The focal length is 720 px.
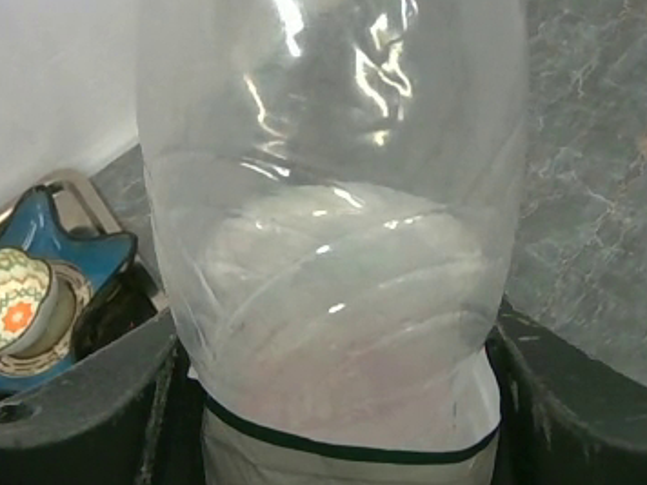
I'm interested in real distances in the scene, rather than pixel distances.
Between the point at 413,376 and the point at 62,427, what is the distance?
0.042 meters

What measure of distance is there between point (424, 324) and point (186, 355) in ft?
0.107

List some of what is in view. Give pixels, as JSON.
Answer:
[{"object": "clear bottle", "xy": [328, 115]}]

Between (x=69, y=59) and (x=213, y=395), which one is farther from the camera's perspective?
(x=69, y=59)

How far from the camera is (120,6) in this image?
633 millimetres

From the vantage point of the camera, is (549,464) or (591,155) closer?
(549,464)

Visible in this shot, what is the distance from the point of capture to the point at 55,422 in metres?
0.074

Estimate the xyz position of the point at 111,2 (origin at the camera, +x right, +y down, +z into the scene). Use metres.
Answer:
(-0.188, -0.214, 0.626)

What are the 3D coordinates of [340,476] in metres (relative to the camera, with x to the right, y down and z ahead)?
(0.002, 0.029, 0.090)

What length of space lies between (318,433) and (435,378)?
0.016m

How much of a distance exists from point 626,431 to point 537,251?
1.592 ft

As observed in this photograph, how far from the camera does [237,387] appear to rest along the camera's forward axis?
0.306 feet

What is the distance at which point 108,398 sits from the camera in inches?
3.25

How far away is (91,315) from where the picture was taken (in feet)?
1.989

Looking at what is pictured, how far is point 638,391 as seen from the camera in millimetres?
83

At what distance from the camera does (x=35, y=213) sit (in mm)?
642

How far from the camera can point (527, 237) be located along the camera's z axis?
21.26 inches
